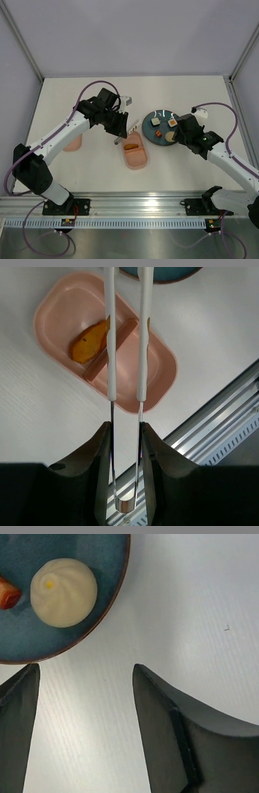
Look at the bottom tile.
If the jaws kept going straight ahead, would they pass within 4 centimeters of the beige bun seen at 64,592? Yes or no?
Yes.

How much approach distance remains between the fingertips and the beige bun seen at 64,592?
8.7 centimeters.

